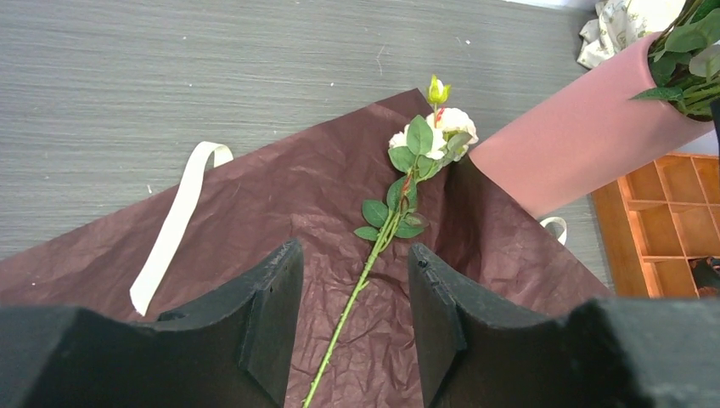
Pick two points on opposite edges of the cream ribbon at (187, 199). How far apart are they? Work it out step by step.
Physical size: about 18.9 cm
Opposite edges: (131, 299), (219, 144)
Apparent size = sqrt((219 - 131)^2 + (299 - 144)^2) = 178 px
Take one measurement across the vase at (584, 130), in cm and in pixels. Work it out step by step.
Physical size: about 9.7 cm
Opposite edges: (561, 90), (614, 180)
Apparent size = sqrt((614 - 561)^2 + (180 - 90)^2) = 104 px
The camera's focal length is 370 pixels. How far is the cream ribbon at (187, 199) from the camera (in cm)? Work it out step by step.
Depth = focal length * physical size / apparent size = 370 * 18.9 / 178 = 39.3 cm
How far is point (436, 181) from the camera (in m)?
0.508
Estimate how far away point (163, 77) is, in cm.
45.5
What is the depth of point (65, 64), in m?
0.429
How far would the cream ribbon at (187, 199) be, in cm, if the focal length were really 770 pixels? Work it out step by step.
Depth = focal length * physical size / apparent size = 770 * 18.9 / 178 = 81.8 cm
